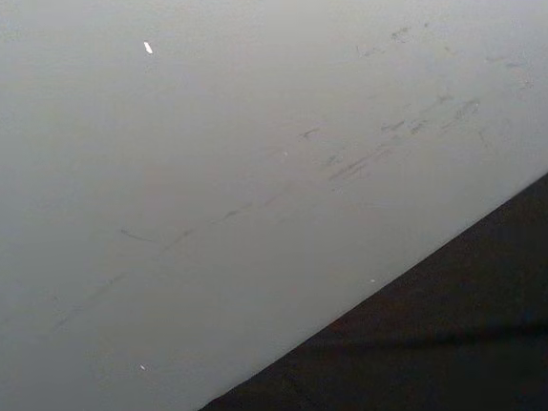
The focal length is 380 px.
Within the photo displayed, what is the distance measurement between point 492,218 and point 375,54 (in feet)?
0.720

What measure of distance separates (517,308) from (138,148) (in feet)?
1.106

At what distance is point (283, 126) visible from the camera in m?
0.370

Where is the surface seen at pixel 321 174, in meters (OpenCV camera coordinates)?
(0.049, -0.032, 0.391)

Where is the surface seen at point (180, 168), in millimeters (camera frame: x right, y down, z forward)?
(-85, -34, 340)

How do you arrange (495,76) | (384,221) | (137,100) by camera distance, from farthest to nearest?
1. (495,76)
2. (384,221)
3. (137,100)

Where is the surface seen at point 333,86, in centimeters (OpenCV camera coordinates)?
(6.1, -12.2, 38.5)

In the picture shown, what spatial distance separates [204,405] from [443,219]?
33.9cm

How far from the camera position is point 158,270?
1.128 ft

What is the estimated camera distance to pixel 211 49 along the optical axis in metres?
0.338

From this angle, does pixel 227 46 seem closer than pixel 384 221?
Yes

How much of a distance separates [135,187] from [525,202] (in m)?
0.406

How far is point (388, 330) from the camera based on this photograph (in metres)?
0.340

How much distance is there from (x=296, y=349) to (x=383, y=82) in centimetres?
29.4

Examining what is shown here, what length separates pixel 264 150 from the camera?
366 mm

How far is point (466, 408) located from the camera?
0.245 metres

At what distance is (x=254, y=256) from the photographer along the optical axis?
1.229 ft

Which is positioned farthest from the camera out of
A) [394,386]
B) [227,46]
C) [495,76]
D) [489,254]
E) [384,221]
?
[495,76]

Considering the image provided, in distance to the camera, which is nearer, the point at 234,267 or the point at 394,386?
the point at 394,386

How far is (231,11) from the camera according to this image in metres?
0.341

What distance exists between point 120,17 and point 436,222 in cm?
39.4

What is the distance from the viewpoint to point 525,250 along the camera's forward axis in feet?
1.141

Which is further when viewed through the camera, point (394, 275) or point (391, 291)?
point (394, 275)
